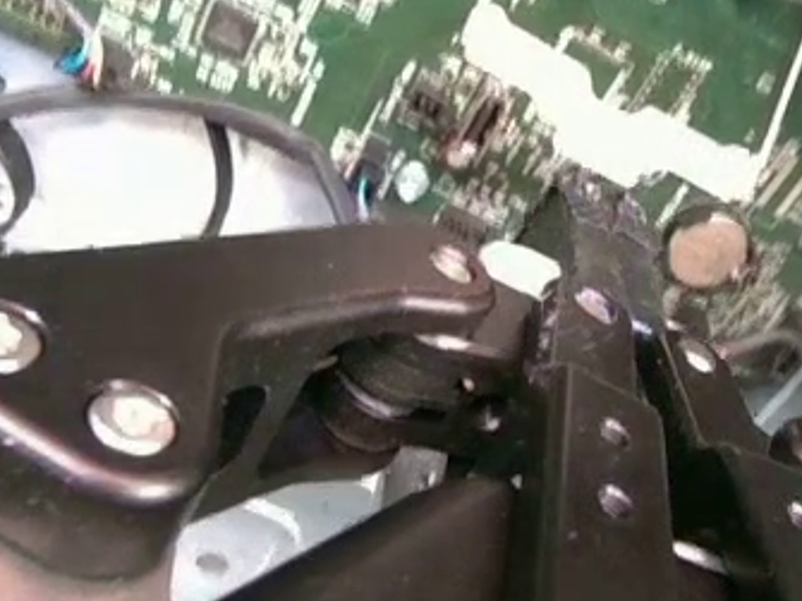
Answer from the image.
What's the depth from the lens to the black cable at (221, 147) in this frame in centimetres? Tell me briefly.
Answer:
Somewhere near 22.9 cm.
